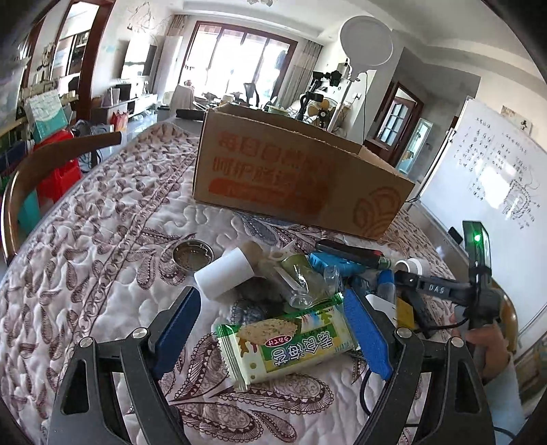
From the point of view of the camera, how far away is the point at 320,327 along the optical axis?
0.160m

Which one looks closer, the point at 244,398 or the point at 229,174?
the point at 244,398

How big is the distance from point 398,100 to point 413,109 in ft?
1.426

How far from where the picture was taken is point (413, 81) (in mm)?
2404

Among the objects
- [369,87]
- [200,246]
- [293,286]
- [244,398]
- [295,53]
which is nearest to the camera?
[244,398]

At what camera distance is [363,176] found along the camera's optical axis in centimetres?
26.6

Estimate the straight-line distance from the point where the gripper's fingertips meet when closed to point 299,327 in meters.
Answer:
0.053

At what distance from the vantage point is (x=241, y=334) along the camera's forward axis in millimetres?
147

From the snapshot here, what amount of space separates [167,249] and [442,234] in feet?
4.622

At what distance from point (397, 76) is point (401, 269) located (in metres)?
4.069

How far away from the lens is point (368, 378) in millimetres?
156

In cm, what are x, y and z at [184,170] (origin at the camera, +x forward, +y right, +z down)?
(33.6, -15.1, -11.1)

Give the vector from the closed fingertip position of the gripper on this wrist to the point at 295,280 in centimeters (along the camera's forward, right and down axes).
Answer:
(6.5, 2.4, 0.9)

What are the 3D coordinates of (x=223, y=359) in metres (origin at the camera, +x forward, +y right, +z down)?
(0.143, -0.037, 0.098)

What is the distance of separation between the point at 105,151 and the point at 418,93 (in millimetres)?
5049

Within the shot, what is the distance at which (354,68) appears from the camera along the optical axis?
0.594 metres

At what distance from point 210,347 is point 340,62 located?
3.927 m

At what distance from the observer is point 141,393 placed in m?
0.039

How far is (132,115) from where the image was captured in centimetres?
239.6

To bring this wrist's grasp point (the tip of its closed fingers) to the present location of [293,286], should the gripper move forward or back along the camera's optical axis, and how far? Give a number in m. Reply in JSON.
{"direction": "forward", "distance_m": 0.057}

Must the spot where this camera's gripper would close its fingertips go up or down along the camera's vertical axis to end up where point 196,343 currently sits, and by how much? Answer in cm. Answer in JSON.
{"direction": "down", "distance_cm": 5.2}

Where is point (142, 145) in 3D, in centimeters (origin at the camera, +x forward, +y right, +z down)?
(37.4, -28.4, -19.7)

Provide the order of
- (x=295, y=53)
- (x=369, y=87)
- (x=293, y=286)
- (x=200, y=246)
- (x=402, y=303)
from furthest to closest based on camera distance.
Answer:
(x=295, y=53) > (x=369, y=87) > (x=402, y=303) > (x=200, y=246) > (x=293, y=286)

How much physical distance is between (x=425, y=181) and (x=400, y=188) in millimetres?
1200

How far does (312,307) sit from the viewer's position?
6.92 inches

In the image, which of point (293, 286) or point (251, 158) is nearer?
point (293, 286)

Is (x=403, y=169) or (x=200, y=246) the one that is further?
(x=403, y=169)
